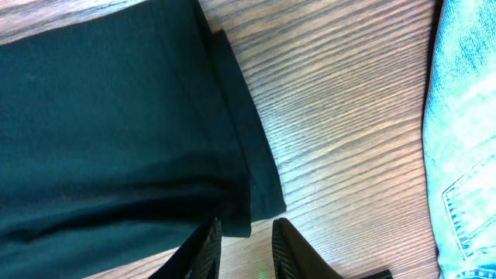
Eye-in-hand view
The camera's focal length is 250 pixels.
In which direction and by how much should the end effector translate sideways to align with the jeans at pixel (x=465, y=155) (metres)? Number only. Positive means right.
0.178

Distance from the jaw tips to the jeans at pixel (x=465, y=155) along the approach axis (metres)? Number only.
0.108

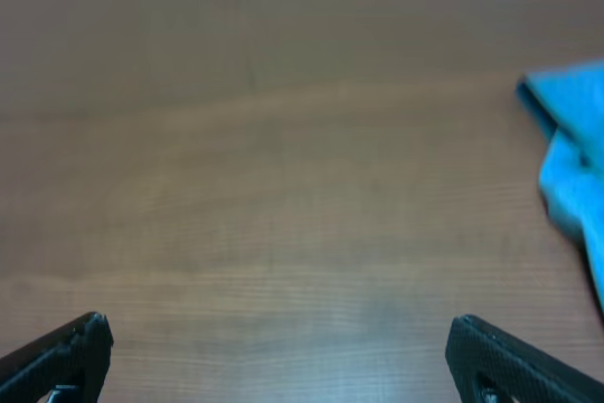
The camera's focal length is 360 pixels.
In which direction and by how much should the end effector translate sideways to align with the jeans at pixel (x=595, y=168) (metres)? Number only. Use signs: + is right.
0.327

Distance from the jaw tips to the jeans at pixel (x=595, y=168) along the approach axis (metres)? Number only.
0.284

